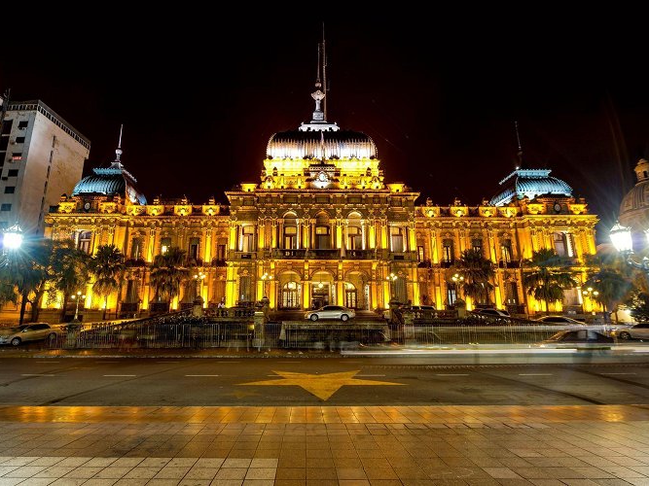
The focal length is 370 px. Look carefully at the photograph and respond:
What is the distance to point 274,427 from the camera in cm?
781

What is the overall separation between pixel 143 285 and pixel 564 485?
2145 inches

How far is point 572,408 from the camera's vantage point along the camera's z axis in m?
9.58

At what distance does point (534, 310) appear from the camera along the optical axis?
50.5 meters

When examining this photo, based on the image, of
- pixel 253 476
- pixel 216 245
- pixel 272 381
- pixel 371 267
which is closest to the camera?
pixel 253 476

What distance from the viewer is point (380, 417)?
8.63 metres

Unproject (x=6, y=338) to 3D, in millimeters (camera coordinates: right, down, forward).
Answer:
(-24685, 7431, 28502)

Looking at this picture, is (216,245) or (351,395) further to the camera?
(216,245)

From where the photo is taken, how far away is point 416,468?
577 centimetres

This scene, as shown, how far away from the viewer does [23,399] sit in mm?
11133

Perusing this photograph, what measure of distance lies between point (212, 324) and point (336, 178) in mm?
29076

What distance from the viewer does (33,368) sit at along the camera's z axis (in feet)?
57.6

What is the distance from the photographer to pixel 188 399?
1100 cm

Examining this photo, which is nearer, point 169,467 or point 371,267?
point 169,467

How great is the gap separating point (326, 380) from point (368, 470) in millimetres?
8310

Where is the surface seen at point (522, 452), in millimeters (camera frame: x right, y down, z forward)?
(3460, 3657, 6474)

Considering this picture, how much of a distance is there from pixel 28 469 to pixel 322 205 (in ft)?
144

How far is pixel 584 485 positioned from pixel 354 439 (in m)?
3.60

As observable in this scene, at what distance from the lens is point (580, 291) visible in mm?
50272

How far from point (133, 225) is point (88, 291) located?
35.7 ft

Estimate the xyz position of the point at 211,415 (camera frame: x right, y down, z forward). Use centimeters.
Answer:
(-268, 409, 875)

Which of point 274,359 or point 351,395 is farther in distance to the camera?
point 274,359

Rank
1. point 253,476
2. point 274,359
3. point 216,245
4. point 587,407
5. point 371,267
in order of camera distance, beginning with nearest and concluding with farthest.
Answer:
point 253,476 → point 587,407 → point 274,359 → point 371,267 → point 216,245
